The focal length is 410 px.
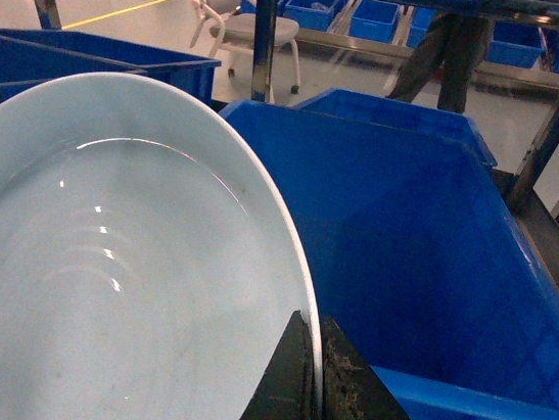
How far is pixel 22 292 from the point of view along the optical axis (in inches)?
5.49

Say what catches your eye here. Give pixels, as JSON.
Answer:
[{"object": "blue tray", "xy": [399, 254]}]

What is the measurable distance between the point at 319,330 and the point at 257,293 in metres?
0.028

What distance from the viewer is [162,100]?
0.388 feet

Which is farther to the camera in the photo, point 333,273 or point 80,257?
point 333,273

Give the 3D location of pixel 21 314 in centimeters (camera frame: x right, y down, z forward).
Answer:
(-8.9, 3.6, 13.7)

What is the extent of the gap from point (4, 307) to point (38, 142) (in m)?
0.059

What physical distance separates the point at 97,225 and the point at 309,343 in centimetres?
9.2

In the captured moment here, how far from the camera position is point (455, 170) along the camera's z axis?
0.551 m

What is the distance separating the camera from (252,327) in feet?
0.358

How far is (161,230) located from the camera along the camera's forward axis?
0.431ft

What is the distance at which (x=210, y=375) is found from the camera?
111 millimetres

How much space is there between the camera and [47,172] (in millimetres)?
145

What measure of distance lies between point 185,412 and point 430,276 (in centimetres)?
48.6

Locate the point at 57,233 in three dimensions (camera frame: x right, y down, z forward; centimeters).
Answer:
(-7.9, 0.8, 14.3)

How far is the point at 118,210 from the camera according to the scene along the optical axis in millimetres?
138

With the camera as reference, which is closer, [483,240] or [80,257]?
[80,257]

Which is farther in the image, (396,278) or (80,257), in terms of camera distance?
(396,278)
